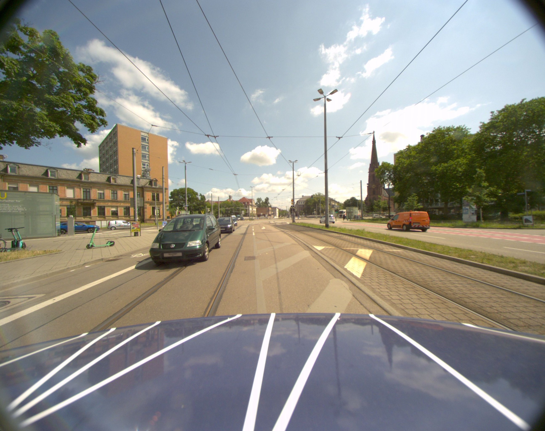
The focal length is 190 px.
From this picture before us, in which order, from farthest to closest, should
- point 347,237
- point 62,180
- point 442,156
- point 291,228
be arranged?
1. point 62,180
2. point 442,156
3. point 291,228
4. point 347,237

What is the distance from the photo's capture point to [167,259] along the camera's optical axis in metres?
5.84

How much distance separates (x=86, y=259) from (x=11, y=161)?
57560 mm

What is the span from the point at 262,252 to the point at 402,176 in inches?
2109

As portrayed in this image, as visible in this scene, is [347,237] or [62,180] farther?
[62,180]

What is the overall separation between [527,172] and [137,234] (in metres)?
51.4

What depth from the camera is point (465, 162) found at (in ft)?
111

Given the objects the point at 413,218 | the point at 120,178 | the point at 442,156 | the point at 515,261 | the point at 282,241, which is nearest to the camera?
the point at 515,261

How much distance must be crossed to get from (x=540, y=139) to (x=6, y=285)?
5178 cm

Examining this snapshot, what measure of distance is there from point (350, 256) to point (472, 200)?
25.5 metres

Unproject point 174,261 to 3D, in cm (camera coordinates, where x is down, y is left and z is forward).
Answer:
(134, 303, 587)

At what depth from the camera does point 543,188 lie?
92.8 ft

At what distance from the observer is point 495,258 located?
7055 mm

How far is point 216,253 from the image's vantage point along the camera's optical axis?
904cm

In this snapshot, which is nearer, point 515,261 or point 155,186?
point 515,261

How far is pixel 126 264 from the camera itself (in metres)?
7.31

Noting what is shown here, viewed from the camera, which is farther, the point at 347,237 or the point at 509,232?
the point at 509,232

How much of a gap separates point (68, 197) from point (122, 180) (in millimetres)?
11831

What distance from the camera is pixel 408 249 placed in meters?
8.24

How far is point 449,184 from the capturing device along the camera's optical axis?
36.6m

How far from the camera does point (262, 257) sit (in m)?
7.80

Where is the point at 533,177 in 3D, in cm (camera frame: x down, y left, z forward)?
(-583, -3806, 2802)

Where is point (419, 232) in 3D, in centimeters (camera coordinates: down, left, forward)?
(133, -1354, 1769)
